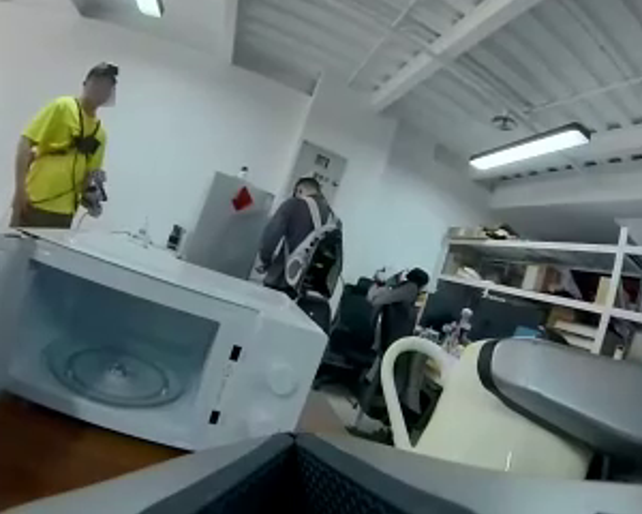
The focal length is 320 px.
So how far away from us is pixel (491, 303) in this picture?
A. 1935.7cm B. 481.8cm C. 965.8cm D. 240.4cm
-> D. 240.4cm
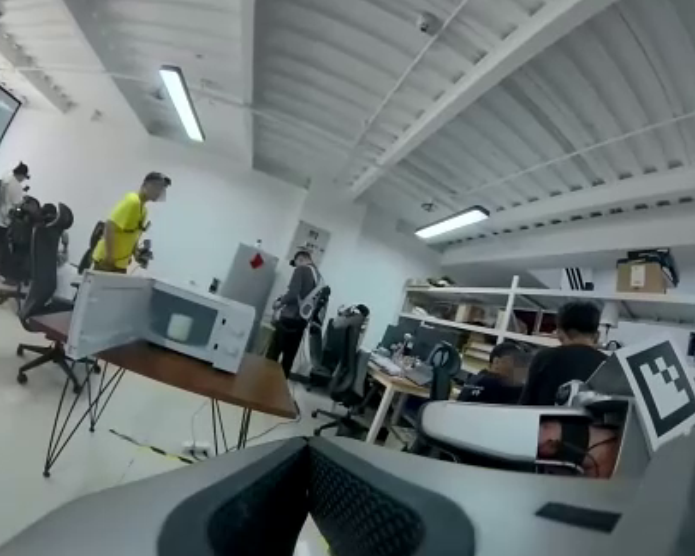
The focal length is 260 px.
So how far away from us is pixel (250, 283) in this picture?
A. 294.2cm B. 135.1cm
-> A. 294.2cm
